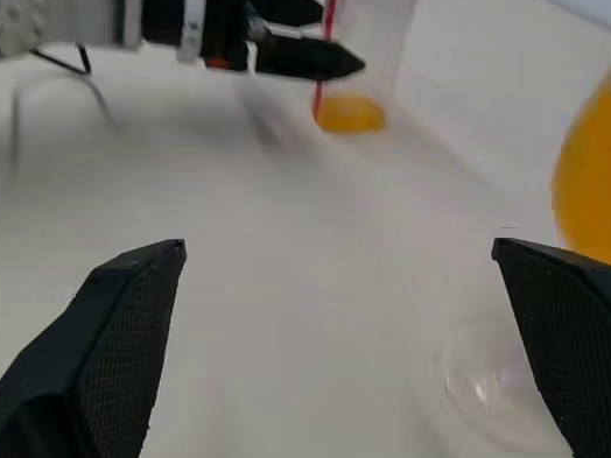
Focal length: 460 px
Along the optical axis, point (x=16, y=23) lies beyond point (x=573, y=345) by 16.9 cm.
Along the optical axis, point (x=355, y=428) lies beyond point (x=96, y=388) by 12.9 cm.
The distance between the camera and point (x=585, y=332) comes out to 7.3 cm.
